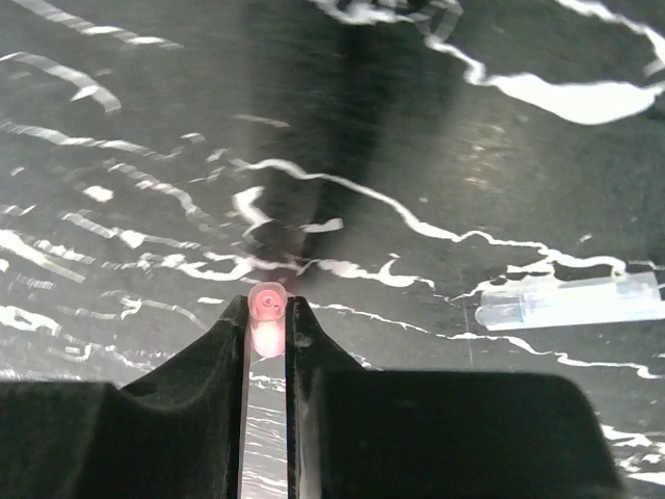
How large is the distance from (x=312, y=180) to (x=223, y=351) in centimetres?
4.6

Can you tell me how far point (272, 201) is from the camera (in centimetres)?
11.9

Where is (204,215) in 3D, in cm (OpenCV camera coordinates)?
(-3.8, -1.0, 12.9)

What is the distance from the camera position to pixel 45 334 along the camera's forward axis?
0.239m

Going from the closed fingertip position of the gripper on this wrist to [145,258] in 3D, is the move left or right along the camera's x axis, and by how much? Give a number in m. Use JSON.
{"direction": "left", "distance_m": 0.045}

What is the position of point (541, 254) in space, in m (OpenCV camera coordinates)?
(0.053, 0.001, 0.119)

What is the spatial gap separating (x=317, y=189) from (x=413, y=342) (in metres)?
0.081

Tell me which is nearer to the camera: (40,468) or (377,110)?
(40,468)

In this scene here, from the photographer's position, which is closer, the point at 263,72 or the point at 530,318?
the point at 263,72

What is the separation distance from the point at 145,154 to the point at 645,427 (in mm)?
213

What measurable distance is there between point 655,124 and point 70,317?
23.5 cm

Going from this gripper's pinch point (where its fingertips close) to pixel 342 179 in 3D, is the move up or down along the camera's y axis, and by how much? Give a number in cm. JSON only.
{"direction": "up", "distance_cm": 3.6}

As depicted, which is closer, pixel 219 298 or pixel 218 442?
pixel 218 442

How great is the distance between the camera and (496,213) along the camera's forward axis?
4.32 inches

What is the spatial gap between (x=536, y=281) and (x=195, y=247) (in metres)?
0.102

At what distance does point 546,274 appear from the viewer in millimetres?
125

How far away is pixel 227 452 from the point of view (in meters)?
0.084

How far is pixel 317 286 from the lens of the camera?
0.149 metres

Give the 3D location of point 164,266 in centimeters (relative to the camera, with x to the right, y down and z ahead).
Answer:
(-6.0, 0.6, 15.6)

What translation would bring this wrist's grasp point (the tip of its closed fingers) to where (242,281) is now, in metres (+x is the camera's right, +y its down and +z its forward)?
(-0.010, -0.008, 0.007)

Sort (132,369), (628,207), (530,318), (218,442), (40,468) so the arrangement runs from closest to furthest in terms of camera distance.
(40,468), (218,442), (628,207), (530,318), (132,369)

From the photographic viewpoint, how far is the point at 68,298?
195mm

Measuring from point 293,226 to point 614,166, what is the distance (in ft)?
0.246

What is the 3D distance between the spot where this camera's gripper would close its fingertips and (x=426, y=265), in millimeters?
53

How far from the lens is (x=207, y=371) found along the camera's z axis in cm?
8.2

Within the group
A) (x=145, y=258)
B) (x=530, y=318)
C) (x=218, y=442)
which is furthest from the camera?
(x=145, y=258)

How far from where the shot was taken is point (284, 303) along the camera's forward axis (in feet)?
0.463
